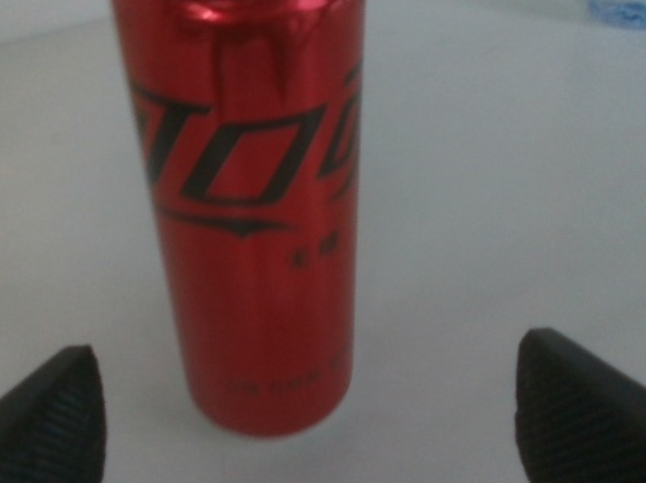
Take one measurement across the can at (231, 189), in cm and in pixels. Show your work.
Physical size ~ 5.5 cm
Edges: (149, 189), (356, 189)
Size in pixels = 356 - 149 = 207 px
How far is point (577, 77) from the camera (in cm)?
40.2
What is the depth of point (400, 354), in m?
0.242
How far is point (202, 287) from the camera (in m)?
0.178
